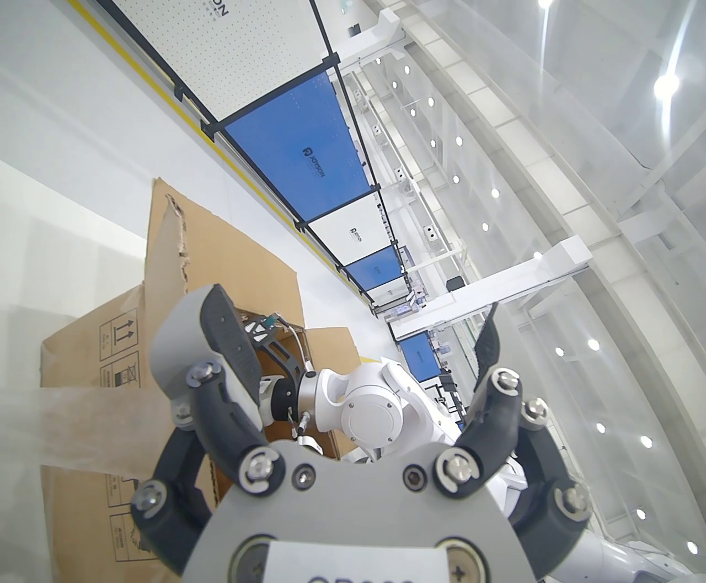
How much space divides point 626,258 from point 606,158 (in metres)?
1.70

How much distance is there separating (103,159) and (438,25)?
744.0 cm

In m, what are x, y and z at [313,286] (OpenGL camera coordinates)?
(-0.540, 0.061, -3.064)

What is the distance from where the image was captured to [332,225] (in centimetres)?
349.4

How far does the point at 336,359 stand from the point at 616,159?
19.018 ft

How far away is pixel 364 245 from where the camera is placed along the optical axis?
407.1cm

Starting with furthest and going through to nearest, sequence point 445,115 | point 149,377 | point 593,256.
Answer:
point 445,115 > point 593,256 > point 149,377

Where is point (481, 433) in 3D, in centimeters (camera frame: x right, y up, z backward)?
(3.2, -3.8, -6.8)

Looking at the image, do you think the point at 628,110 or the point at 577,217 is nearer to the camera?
the point at 628,110

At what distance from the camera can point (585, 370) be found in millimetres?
5296

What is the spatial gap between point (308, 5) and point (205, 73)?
0.81 metres

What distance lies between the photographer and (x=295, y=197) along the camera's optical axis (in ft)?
9.55

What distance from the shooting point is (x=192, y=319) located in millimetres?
87

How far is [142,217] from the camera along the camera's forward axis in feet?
3.91

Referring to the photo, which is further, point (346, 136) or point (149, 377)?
point (346, 136)

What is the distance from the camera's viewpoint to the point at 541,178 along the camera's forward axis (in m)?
4.78

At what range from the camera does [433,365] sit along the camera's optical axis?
5.99 metres

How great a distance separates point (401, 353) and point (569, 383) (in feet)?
12.61

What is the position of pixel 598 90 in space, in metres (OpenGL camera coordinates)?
(3.665, 3.103, -3.638)

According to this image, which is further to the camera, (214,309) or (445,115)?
(445,115)

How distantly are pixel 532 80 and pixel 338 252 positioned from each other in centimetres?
468.0

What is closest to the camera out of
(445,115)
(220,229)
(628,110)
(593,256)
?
(220,229)

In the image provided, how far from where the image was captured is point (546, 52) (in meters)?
4.03
